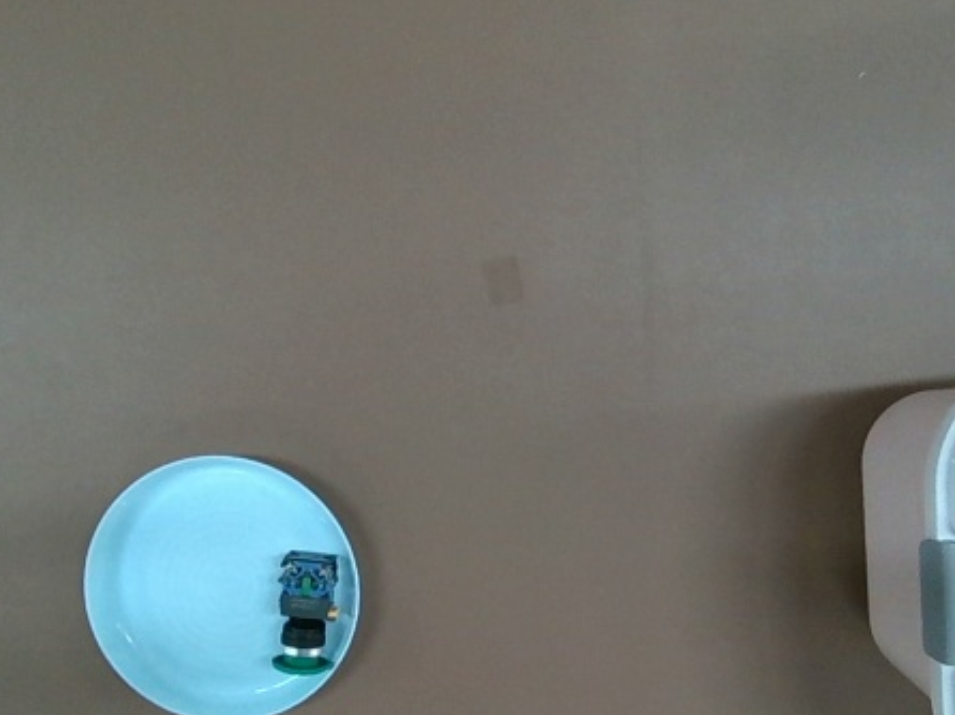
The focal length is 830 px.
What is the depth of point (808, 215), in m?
0.536
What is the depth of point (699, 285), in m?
0.542
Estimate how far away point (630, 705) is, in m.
0.580
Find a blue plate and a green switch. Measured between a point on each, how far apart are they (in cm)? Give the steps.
Blue plate: at (165, 604), depth ≈ 56.7 cm
Green switch: at (309, 609), depth ≈ 54.1 cm
Gap in the image plane ≈ 10.3 cm
Depth gap = 56.7 - 54.1 = 2.6 cm
Total distance = sqrt(gap in the image plane^2 + depth gap^2) = sqrt(10.3^2 + 2.6^2) = 10.6 cm
